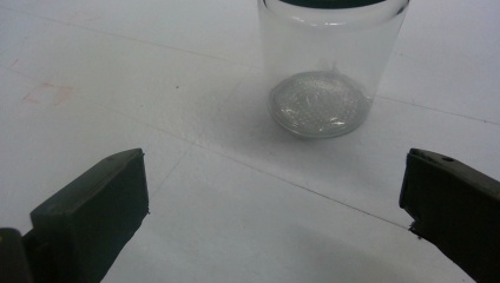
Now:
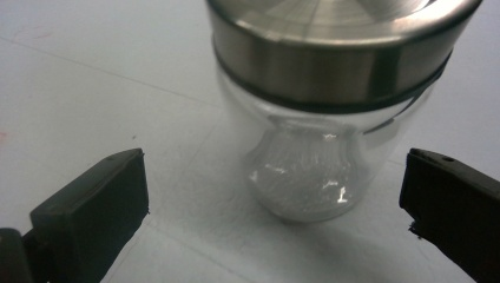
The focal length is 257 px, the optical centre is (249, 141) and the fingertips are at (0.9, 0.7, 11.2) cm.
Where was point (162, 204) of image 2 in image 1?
[203, 131]
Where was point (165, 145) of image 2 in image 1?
[203, 91]
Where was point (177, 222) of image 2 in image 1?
[216, 141]
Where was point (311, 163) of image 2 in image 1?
[323, 101]
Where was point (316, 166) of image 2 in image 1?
[327, 103]
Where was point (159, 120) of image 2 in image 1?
[197, 75]
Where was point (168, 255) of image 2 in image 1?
[210, 162]
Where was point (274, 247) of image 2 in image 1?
[294, 155]
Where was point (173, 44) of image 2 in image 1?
[206, 21]
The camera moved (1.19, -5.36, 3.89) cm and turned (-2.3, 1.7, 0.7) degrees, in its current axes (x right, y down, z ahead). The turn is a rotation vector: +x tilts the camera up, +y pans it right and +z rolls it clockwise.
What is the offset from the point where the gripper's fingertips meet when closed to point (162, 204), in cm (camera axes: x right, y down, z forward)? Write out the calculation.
Same point in image 1: (203, 131)
Lens distortion: small
With the camera's turn undone = (203, 131) rotated by (2.3, -1.7, -0.7) degrees = (195, 121)
Parallax in y = 121 - 204 = -83 px
Pixels from centre = 121 - 141 = -20 px
Depth = (focal length * move down - pixels from centre * move ahead) / parallax = (257 * (-5.36) - (-20) * 3.89) / (-83) = (-1377.52 - (-77.8)) / (-83) = -1299.72 / (-83) = 15.7 cm
Right of the camera = (x - centre x) * depth / focal length = (162 - 249) * 15.7 / 257 = -5.3 cm
Down from the camera = (y - centre y) * depth / focal length = (204 - 141) * 15.7 / 257 = 3.8 cm
From the fingertips = (right, down, depth) - fingertips = (-5.3, 3.8, 15.7) - (0.9, 0.7, 11.2) = (-6.2, 3.1, 4.5) cm
Between the fingers? no
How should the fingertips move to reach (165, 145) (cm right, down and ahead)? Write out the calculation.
Same point in image 1: (203, 91)
Lens distortion: small
With the camera's turn undone = (203, 91) rotated by (2.3, -1.7, -0.7) degrees = (194, 80)
Parallax in y = 80 - 145 = -65 px
Pixels from centre = 80 - 141 = -61 px
Depth = (focal length * move down - pixels from centre * move ahead) / parallax = (257 * (-5.36) - (-61) * 3.89) / (-65) = (-1377.52 - (-237.29)) / (-65) = -1140.23 / (-65) = 17.5 cm
Right of the camera = (x - centre x) * depth / focal length = (165 - 249) * 17.5 / 257 = -5.7 cm
Down from the camera = (y - centre y) * depth / focal length = (145 - 141) * 17.5 / 257 = 0.3 cm
From the fingertips = (right, down, depth) - fingertips = (-5.7, 0.3, 17.5) - (0.9, 0.7, 11.2) = (-6.6, -0.4, 6.3) cm
Between the fingers? no
